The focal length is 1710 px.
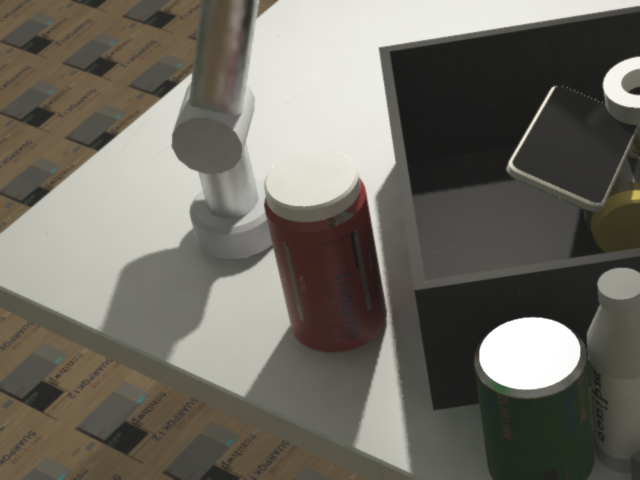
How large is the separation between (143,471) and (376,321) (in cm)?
91.7

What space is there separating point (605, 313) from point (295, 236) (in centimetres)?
24.5

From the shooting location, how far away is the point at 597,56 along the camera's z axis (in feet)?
4.64

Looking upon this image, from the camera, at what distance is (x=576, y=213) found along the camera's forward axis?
1.39 meters

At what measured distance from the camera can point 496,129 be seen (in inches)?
57.35

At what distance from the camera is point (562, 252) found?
135.8cm

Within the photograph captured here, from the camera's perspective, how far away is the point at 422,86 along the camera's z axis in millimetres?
1424

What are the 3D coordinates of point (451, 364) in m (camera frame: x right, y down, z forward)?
(0.094, 0.089, 1.225)

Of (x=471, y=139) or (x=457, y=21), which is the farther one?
(x=457, y=21)

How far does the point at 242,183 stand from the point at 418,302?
0.26m

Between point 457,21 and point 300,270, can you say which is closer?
point 300,270

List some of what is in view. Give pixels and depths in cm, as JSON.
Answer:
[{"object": "jar", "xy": [325, 250], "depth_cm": 124.1}, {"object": "can", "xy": [535, 401], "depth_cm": 110.6}]

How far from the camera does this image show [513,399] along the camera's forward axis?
3.636ft

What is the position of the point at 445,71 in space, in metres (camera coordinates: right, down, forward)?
(0.104, -0.139, 1.415)

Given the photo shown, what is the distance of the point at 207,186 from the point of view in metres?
1.39

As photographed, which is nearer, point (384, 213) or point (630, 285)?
point (630, 285)

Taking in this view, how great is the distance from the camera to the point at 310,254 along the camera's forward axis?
4.079 ft

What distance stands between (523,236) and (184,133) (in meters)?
0.28
